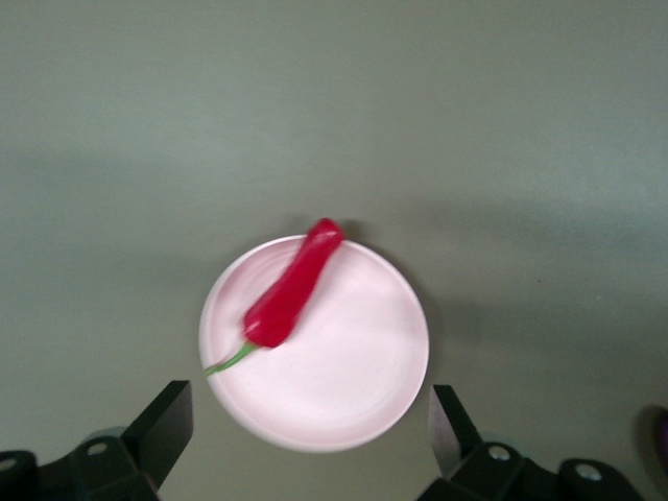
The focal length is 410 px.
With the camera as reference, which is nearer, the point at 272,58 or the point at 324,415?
the point at 272,58

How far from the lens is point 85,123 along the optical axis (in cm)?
35.5

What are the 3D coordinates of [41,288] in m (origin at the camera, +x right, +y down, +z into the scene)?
(-0.288, 0.033, 0.390)

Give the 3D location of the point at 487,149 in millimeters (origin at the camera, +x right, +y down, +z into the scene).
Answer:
(123, -86, 330)

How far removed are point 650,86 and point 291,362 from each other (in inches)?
14.60

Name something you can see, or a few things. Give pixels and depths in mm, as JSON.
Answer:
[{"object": "chili", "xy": [293, 287], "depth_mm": 323}, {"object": "plate", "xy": [354, 385], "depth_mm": 370}]

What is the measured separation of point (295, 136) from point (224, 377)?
0.739 feet

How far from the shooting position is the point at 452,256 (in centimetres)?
34.9

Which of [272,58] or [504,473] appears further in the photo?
[272,58]

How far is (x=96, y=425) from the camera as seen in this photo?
0.41 meters

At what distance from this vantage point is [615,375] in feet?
1.17

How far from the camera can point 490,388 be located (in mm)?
368

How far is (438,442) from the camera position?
136 mm

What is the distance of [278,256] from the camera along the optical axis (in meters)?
0.35

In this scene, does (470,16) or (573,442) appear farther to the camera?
(573,442)

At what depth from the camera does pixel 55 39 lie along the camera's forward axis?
1.129 feet

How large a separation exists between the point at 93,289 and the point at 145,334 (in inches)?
2.58

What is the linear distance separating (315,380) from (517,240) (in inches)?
8.54
